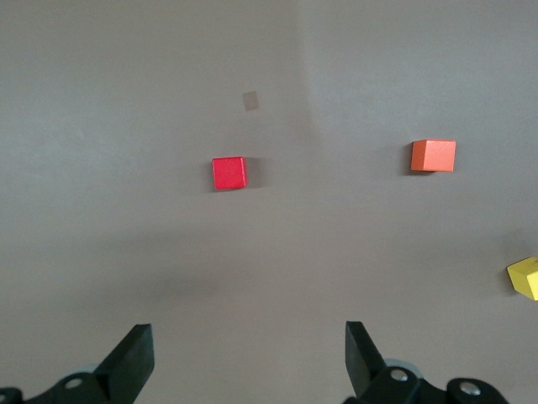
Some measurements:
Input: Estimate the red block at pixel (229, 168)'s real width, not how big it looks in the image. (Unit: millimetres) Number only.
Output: 51
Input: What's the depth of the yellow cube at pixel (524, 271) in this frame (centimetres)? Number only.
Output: 54.9
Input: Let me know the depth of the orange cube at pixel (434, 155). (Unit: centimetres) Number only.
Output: 51.0
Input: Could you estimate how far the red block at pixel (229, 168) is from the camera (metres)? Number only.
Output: 0.513
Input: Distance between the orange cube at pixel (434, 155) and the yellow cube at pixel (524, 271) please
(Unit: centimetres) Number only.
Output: 26.1
